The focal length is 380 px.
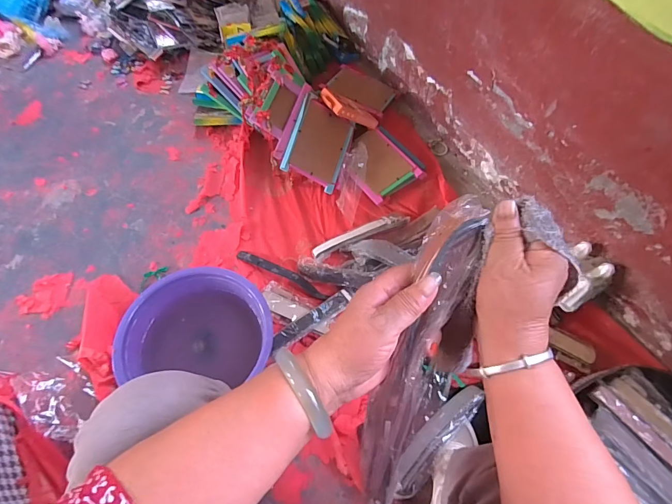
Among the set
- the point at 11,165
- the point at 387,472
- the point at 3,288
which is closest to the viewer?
the point at 387,472

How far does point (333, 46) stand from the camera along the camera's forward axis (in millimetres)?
1296

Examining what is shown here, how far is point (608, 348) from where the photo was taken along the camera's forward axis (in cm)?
82.8

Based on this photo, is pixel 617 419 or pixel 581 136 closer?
pixel 617 419

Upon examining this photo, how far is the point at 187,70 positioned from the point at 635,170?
1.28 metres

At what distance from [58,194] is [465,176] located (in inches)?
44.24

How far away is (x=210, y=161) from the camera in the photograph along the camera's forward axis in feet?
3.61

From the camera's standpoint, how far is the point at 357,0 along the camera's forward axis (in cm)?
121.3

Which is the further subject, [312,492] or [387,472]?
[312,492]

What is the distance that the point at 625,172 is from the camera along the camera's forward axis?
0.72 metres

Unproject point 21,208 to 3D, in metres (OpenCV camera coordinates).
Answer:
(-0.823, -0.113, 1.007)

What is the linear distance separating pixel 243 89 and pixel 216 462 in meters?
1.01

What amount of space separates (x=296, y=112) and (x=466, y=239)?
2.673 ft

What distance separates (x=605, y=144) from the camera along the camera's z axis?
731mm

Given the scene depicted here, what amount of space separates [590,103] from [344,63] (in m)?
0.82

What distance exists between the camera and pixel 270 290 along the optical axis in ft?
2.91

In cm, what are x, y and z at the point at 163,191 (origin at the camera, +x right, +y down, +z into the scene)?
(-46.9, -16.4, 104.2)

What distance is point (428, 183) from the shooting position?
106.6 cm

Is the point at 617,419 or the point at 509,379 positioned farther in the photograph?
the point at 617,419

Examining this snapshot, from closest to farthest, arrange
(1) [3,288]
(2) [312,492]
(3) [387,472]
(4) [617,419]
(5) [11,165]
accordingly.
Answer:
(3) [387,472] < (4) [617,419] < (2) [312,492] < (1) [3,288] < (5) [11,165]

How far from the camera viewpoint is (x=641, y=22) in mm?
593

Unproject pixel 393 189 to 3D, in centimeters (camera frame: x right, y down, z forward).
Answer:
(15.7, -17.1, 103.4)

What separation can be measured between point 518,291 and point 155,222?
0.95 metres
